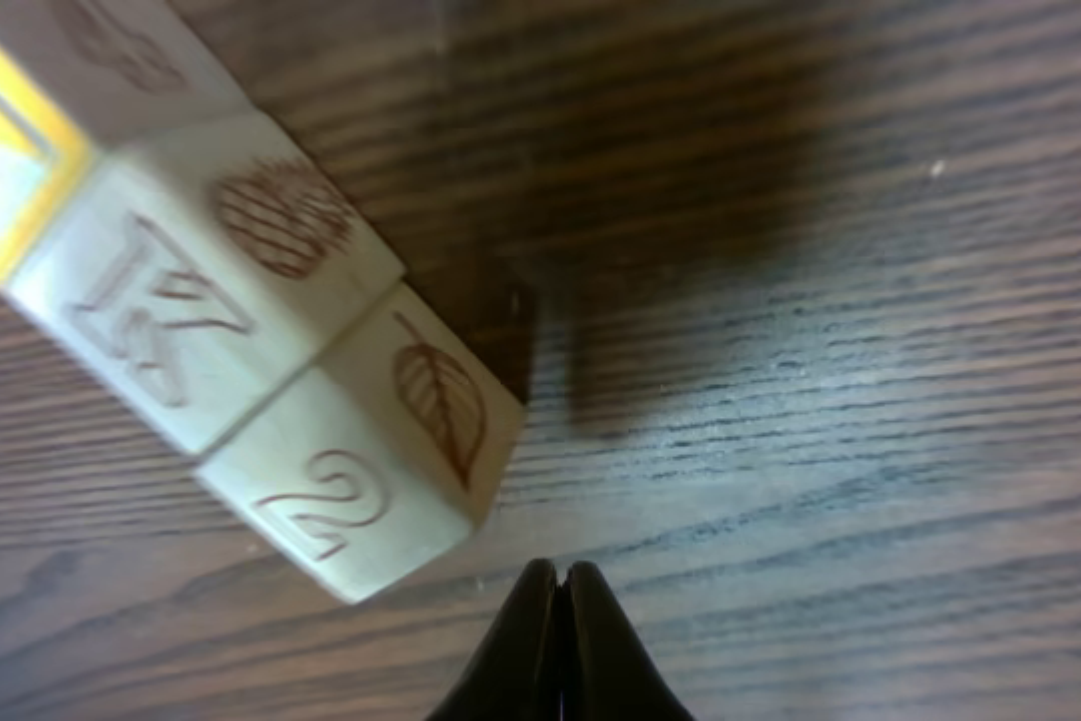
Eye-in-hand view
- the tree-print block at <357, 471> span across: 4.0 centimeters
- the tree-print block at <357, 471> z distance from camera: 8.3 centimeters
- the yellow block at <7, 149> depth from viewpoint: 7.0 centimeters
